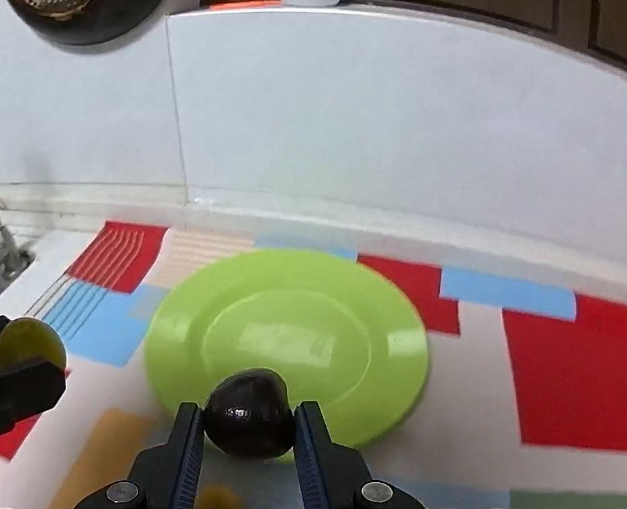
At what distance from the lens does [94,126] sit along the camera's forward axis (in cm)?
39.8

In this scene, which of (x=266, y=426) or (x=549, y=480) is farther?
(x=549, y=480)

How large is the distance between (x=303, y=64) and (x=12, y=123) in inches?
14.76

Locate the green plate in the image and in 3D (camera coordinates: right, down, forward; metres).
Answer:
[344, 323], at (0.026, 0.057, 0.340)

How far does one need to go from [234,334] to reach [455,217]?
0.24 metres

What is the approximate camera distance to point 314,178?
397mm

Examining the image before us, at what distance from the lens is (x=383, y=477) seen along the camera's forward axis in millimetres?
234

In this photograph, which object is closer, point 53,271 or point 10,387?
point 10,387

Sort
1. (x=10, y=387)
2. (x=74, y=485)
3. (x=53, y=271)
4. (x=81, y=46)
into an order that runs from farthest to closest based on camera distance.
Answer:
(x=53, y=271) > (x=81, y=46) > (x=74, y=485) > (x=10, y=387)

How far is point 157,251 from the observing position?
16.30 inches

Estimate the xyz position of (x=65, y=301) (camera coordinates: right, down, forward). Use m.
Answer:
(-0.235, 0.041, 0.341)

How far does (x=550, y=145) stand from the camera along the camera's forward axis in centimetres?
32.7

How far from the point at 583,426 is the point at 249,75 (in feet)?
1.35

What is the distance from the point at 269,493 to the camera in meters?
0.22

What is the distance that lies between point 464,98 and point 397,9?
10.3 cm

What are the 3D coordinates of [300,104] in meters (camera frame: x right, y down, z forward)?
(-0.008, -0.136, 0.357)

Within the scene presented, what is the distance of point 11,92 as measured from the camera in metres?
0.38

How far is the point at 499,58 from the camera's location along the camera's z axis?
0.30 meters
